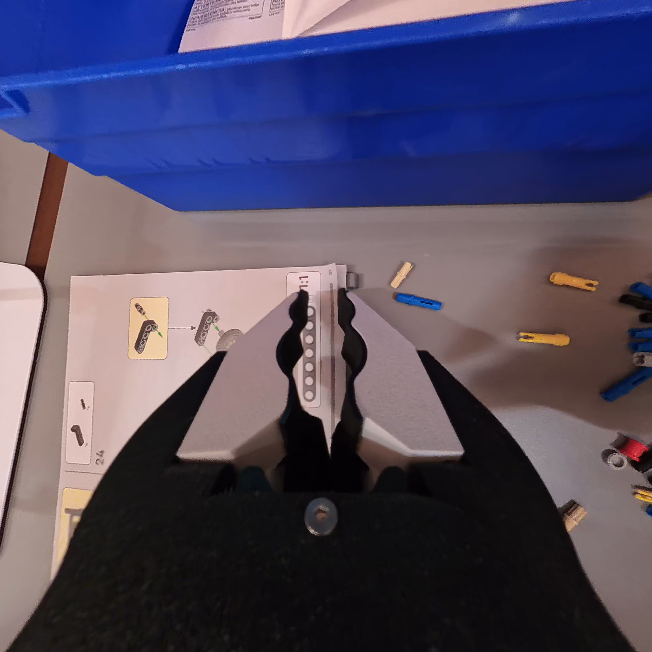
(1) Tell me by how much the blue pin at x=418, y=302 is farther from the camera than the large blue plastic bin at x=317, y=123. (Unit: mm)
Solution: about 58 millimeters
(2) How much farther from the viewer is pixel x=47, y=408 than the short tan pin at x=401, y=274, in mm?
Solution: about 42 millimeters
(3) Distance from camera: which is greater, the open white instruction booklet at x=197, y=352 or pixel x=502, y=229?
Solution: the open white instruction booklet at x=197, y=352
